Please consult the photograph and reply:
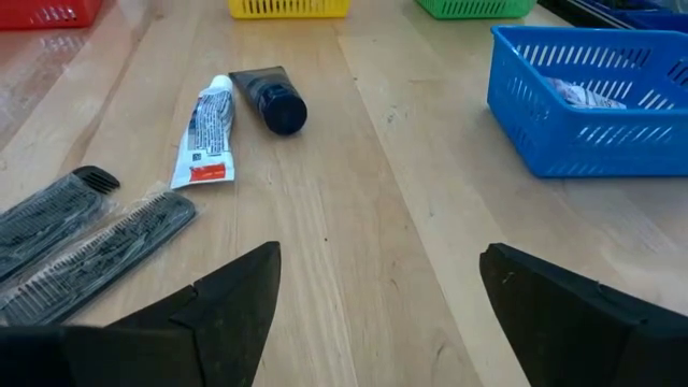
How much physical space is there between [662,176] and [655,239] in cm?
6.4

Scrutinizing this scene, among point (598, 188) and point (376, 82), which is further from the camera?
point (376, 82)

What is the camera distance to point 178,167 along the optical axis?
20.3 cm

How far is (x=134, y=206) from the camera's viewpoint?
0.619 ft

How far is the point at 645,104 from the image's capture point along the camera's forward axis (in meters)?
0.275

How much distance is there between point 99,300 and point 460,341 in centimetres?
15.7

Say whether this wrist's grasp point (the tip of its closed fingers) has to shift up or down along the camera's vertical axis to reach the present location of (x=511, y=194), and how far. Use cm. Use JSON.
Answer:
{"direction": "up", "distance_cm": 2.1}

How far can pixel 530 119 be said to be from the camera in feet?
0.702

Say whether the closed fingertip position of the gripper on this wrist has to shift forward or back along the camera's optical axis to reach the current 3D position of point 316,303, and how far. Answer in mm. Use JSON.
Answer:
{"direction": "forward", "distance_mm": 47}

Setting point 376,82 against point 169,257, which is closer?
point 169,257

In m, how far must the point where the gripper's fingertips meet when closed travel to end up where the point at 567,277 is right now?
0.050

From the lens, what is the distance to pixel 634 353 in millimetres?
57

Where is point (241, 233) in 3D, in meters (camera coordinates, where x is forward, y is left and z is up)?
(0.181, 0.053, -0.019)

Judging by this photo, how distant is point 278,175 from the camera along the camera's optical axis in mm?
212

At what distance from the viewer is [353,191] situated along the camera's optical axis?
206 millimetres

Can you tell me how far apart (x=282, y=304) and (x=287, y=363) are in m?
0.026

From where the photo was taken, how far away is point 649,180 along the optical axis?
0.229m

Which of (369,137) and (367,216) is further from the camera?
(369,137)

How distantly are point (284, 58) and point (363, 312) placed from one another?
0.828 feet

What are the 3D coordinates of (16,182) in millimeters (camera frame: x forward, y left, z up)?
(196, 184, 9)

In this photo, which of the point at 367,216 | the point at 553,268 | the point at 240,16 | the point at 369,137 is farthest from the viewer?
the point at 240,16

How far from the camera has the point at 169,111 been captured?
25.3cm

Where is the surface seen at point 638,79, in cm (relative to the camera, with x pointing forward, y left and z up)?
(27.1, -22.8, 9.2)

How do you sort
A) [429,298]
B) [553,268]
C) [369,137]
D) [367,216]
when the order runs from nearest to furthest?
1. [553,268]
2. [429,298]
3. [367,216]
4. [369,137]

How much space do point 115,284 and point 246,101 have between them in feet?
0.524

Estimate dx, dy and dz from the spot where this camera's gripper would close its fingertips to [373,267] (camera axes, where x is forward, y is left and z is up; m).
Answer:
(0.062, -0.003, -0.015)

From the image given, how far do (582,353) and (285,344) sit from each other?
0.108 metres
